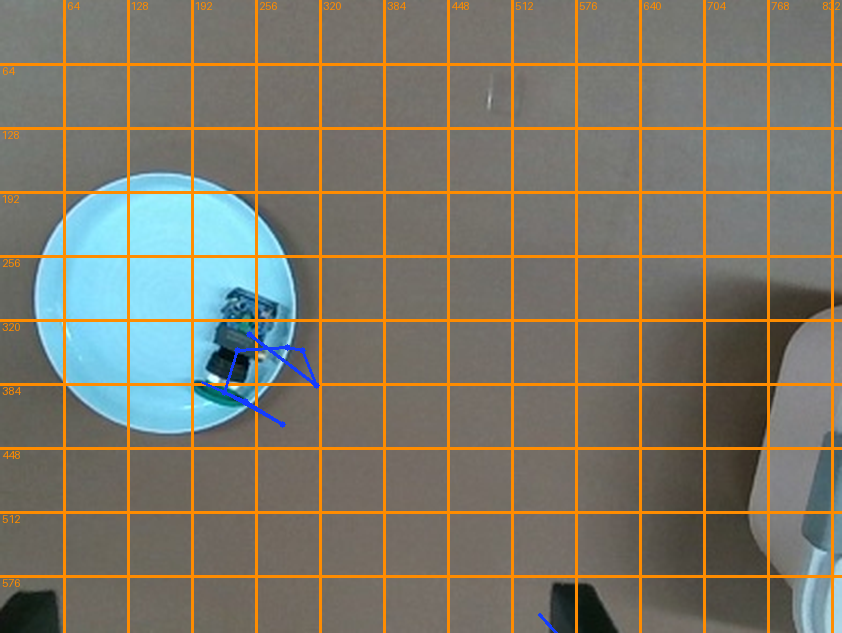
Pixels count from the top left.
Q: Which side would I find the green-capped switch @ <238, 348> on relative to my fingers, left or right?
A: Confirmed: left.
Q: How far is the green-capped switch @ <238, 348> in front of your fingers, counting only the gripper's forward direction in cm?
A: Still 41.1cm.
